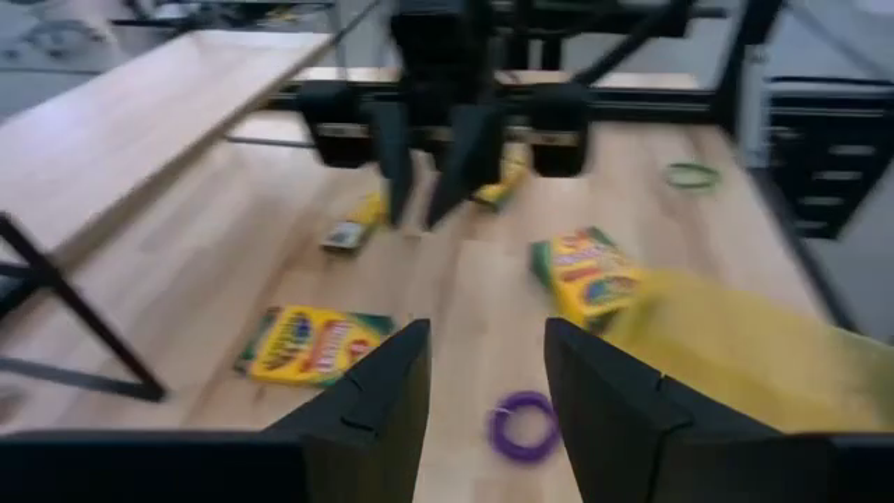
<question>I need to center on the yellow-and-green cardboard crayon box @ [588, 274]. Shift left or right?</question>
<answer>Confirmed: right.</answer>
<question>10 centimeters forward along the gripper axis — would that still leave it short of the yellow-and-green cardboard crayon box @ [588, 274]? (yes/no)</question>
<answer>Yes</answer>
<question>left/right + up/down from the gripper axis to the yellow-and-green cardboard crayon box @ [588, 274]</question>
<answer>The gripper should go 10.8 centimeters to the right and 9.3 centimeters down.</answer>
